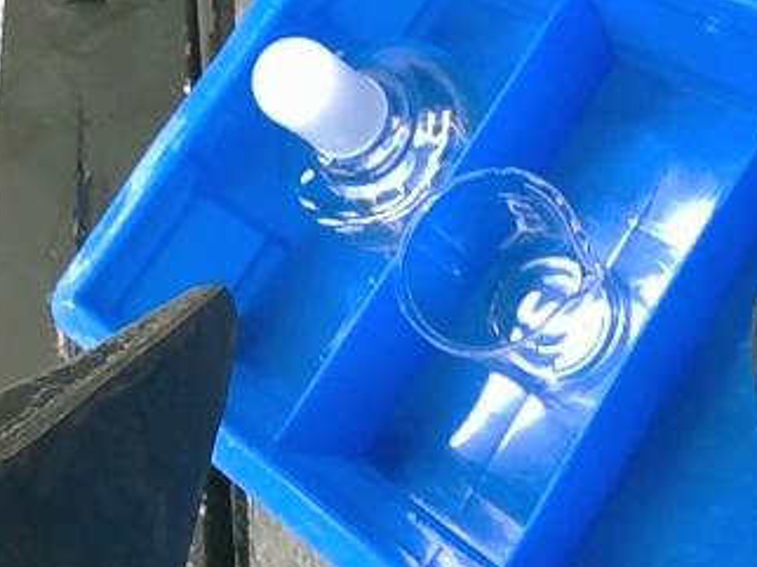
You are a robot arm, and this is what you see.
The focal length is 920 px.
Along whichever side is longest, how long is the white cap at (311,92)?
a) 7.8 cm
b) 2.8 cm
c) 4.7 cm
c
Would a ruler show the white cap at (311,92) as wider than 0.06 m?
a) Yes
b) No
b
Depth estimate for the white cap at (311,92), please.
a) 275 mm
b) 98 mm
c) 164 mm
a
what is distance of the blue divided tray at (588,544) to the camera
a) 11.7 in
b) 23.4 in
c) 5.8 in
a
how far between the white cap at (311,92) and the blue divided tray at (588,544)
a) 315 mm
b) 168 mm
b
